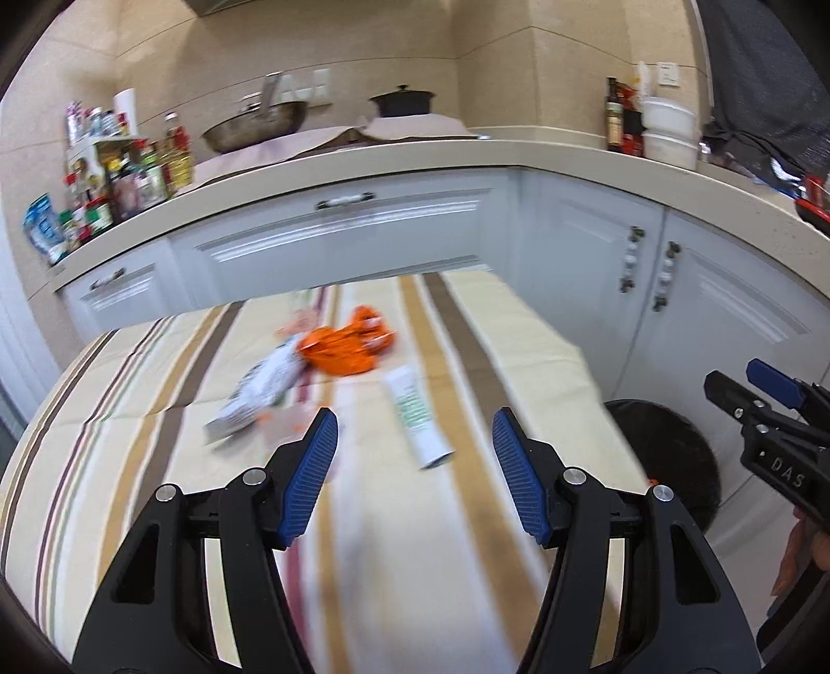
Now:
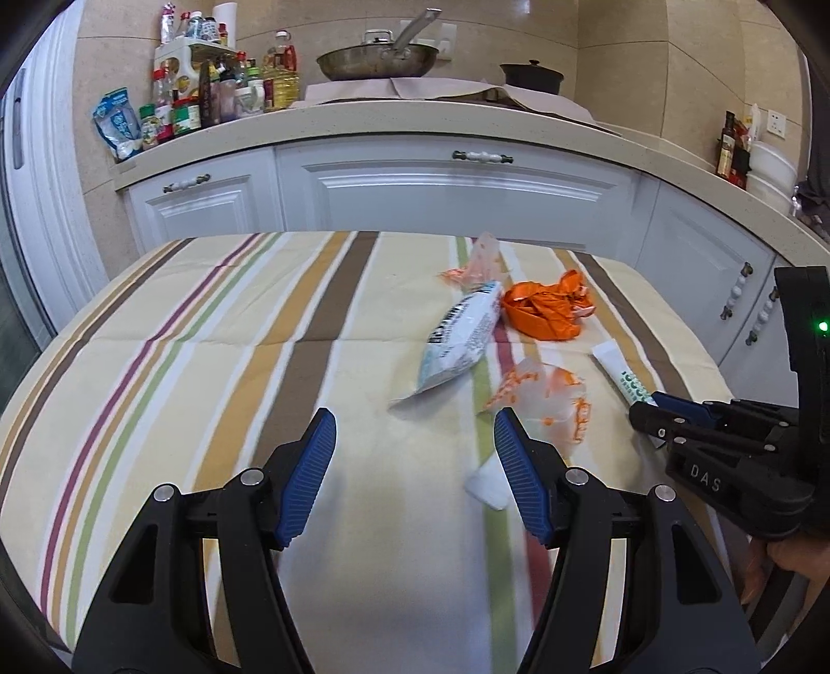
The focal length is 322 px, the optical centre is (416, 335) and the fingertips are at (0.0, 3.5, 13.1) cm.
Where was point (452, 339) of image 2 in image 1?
[242, 394]
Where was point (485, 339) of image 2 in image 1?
[278, 387]
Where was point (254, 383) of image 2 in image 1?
[141, 445]
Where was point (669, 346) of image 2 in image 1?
[501, 350]
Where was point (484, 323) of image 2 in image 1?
[275, 374]
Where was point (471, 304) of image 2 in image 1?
[271, 359]
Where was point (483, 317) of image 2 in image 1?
[275, 369]
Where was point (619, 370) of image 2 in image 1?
[397, 395]
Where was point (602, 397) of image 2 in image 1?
[384, 420]
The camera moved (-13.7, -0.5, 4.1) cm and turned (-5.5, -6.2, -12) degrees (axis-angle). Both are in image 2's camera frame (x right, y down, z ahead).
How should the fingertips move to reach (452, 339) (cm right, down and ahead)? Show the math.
In image 1: (242, 394)
Lens distortion: too large to triangulate
Depth ≈ 19.7 cm
Right of the camera = (x - centre x) × depth / focal length = (452 - 416) × 19.7 / 322 = 2.2 cm
Down from the camera = (y - centre y) × depth / focal length = (339 - 335) × 19.7 / 322 = 0.2 cm
Offset = (right, down, depth) - fingertips = (2.2, 0.2, 19.7) - (0.0, 3.5, 13.1) = (2.2, -3.3, 6.6) cm
Between the fingers? no
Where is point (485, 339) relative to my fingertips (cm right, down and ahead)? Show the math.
In image 1: (278, 387)
Lens distortion: too large to triangulate
Depth ≈ 21.8 cm
Right of the camera = (x - centre x) × depth / focal length = (485 - 416) × 21.8 / 322 = 4.7 cm
Down from the camera = (y - centre y) × depth / focal length = (339 - 335) × 21.8 / 322 = 0.3 cm
Offset = (right, down, depth) - fingertips = (4.7, 0.3, 21.8) - (0.0, 3.5, 13.1) = (4.7, -3.2, 8.7) cm
Between the fingers? no
